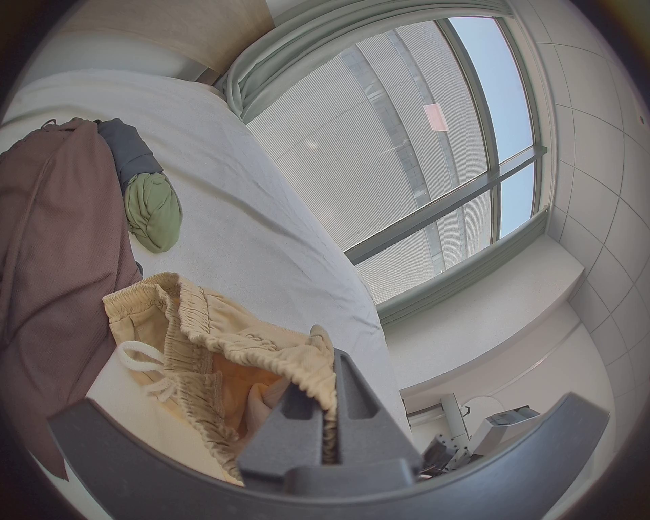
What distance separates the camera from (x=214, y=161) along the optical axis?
1.360 ft

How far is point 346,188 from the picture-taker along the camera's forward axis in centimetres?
125.3

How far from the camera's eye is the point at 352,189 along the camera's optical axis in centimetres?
126.4

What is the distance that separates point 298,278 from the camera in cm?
55.3

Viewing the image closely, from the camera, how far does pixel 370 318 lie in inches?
44.34

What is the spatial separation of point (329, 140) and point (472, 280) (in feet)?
6.84

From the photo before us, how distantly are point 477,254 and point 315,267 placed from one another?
189.6cm

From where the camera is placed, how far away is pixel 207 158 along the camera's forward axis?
0.39 m

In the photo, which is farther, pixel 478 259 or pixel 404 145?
pixel 478 259

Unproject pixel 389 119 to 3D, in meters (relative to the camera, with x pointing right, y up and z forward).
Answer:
(0.442, 0.962, 0.957)

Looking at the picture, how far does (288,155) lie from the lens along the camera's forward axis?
3.507 ft

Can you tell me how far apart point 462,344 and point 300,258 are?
78.53 inches

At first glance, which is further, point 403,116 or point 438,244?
point 438,244

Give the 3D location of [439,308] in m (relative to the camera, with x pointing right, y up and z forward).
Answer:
(1.361, -0.575, 1.827)

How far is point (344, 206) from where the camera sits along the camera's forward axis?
4.412 feet

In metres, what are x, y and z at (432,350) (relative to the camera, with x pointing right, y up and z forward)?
(1.182, -1.000, 1.619)

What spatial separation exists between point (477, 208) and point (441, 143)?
29.07 inches

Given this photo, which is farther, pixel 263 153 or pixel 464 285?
pixel 464 285

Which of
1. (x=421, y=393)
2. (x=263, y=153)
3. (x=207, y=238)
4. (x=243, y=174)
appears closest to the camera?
(x=207, y=238)

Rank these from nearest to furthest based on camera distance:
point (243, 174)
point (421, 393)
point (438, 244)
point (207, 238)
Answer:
1. point (207, 238)
2. point (243, 174)
3. point (438, 244)
4. point (421, 393)

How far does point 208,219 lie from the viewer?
0.32 m

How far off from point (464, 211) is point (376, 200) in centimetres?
86.3

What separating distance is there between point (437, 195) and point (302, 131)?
3.971 ft
